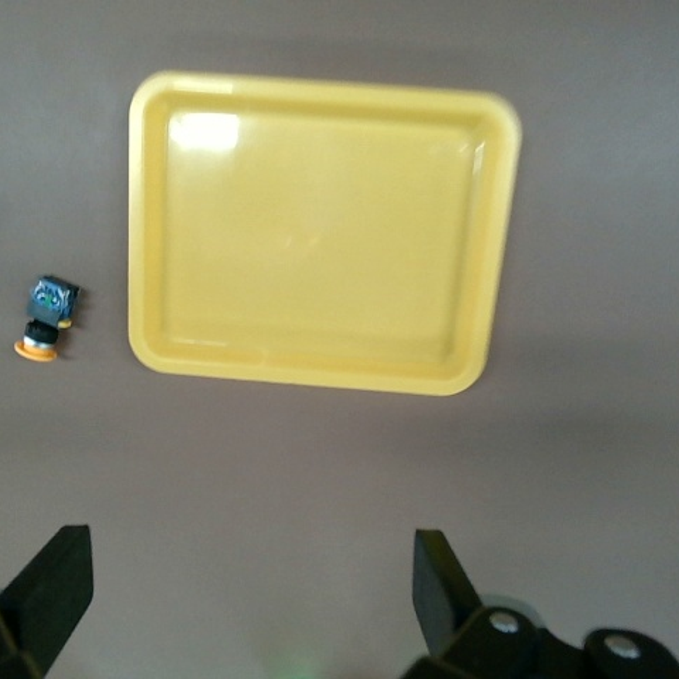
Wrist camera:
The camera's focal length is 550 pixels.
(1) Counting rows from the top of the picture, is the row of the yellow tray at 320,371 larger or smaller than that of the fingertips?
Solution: smaller
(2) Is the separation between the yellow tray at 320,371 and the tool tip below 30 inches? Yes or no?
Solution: yes
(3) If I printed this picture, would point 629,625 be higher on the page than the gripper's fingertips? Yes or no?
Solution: no
